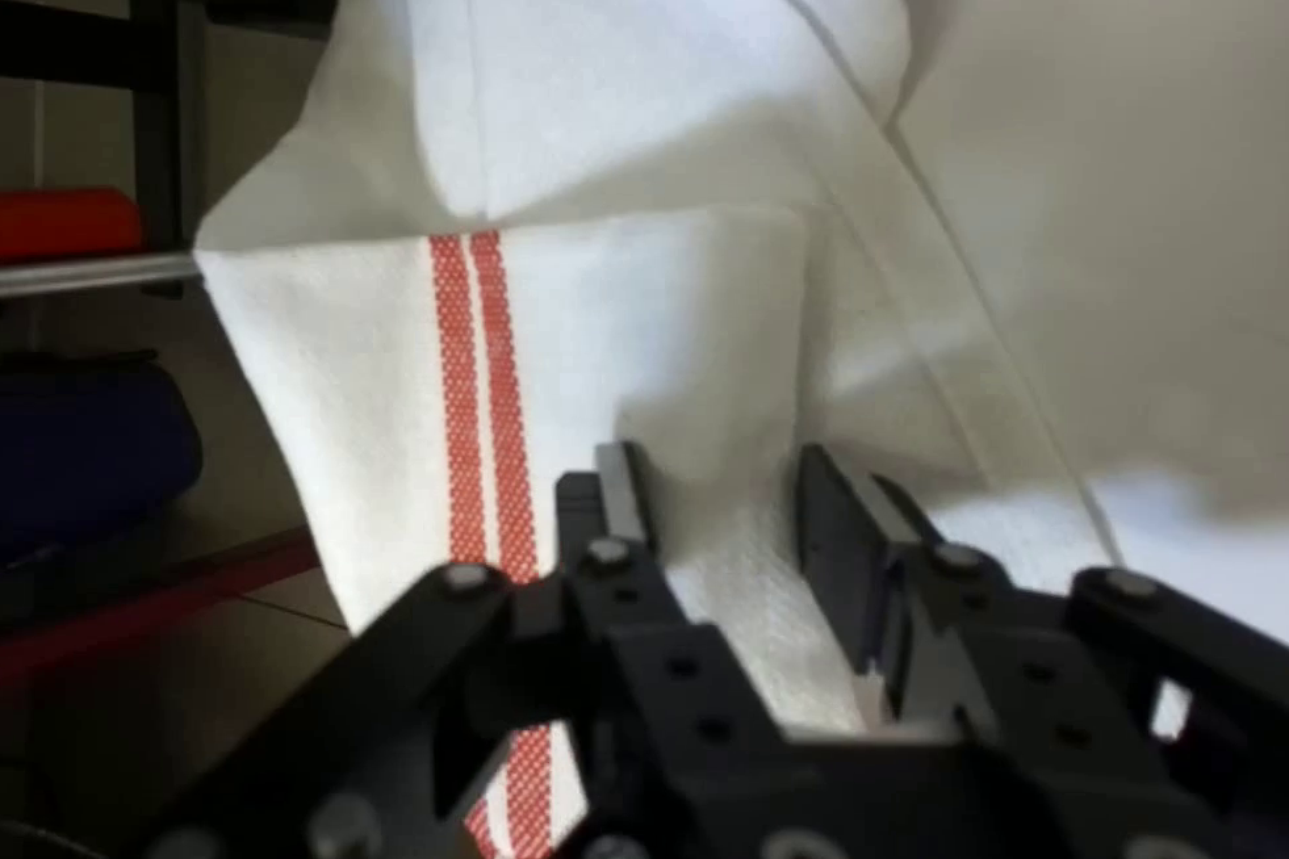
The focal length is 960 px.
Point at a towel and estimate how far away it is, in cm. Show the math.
Position in the image: (576, 242)
Edges: (279, 439), (935, 219)
Apparent size = sqrt((935 - 279)**2 + (439 - 219)**2) = 692 px
Real size ~ 13.0 cm
Depth = focal length * real size / apparent size = 960 * 13.0 / 692 = 18.0 cm
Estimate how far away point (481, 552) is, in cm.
19.3
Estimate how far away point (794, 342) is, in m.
0.161
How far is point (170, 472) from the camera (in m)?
1.486
